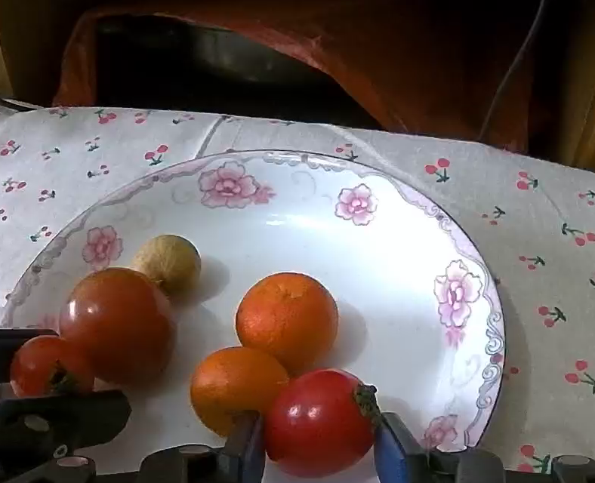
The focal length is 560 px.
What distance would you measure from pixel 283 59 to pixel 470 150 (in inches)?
6.21

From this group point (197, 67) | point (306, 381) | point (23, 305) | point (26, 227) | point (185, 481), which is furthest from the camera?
point (197, 67)

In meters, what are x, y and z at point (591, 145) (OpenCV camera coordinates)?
(0.167, -0.058, 0.287)

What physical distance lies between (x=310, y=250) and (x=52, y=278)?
0.108 m

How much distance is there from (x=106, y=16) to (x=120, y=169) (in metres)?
0.148

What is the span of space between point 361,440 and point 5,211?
0.826 feet

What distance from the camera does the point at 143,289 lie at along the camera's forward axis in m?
0.187

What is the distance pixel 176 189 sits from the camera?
0.806 ft

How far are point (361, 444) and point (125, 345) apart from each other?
0.090m

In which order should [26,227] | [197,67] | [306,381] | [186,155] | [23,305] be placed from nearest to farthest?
[306,381] < [23,305] < [26,227] < [186,155] < [197,67]

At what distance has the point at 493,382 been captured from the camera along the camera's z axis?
155 millimetres

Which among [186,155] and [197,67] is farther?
[197,67]

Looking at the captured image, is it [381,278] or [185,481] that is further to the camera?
[381,278]

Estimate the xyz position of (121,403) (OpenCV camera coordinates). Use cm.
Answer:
(-5.5, 5.0, 16.4)

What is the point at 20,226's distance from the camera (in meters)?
0.280

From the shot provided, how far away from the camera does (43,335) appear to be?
170mm

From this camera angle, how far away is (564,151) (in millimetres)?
354

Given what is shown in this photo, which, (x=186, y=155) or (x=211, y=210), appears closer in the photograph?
(x=211, y=210)

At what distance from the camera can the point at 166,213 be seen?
0.245m

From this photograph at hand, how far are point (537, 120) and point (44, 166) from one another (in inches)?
13.89

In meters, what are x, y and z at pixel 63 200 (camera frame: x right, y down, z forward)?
(-0.130, -0.025, 0.293)

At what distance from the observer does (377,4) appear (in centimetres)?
35.2

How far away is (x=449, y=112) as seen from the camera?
38.0 cm
